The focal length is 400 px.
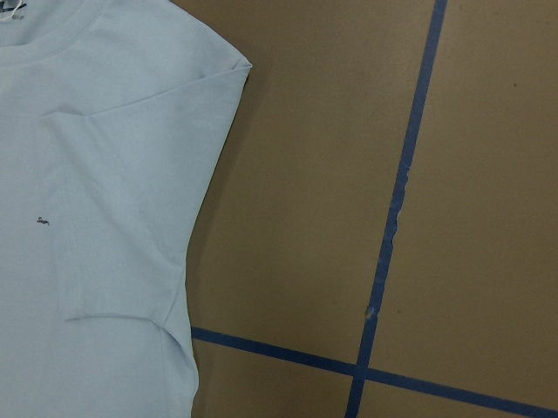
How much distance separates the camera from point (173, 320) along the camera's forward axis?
1.114 feet

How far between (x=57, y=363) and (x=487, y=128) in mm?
424

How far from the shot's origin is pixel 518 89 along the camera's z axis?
0.343 m

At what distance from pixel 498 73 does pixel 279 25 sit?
194 mm

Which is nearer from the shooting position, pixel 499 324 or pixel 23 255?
pixel 499 324

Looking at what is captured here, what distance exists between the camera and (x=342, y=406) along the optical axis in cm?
33.9

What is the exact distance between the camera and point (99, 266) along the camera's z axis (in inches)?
13.85

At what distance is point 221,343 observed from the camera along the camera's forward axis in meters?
0.347

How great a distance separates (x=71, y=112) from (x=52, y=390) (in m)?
0.247

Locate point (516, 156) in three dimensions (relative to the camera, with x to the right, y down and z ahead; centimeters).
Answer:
(20.0, -4.4, 34.0)

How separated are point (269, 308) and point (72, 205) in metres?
0.196

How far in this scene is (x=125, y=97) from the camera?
363 mm

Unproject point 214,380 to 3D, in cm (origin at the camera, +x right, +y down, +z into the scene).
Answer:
(-5.7, 14.9, 34.6)

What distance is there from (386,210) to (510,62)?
6.51 inches

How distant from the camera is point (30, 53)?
0.370 m

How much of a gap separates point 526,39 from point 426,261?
0.209 metres

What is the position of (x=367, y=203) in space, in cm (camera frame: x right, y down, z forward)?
(7.5, -0.4, 34.6)

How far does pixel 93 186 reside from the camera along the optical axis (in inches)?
13.97

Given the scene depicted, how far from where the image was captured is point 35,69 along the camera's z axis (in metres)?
0.369
